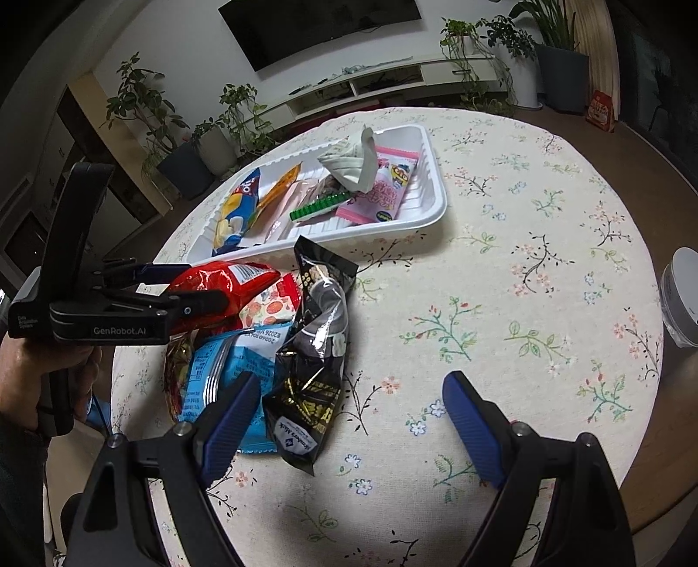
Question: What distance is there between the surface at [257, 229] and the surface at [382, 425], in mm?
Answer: Approximately 220 millimeters

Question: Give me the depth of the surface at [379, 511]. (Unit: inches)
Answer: Approximately 4.1 inches

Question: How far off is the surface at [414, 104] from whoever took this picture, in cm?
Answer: Approximately 156.7 centimeters

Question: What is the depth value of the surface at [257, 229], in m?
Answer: Approximately 0.258 meters

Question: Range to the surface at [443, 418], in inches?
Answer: Approximately 4.9 inches

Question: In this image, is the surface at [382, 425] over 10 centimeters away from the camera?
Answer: Yes

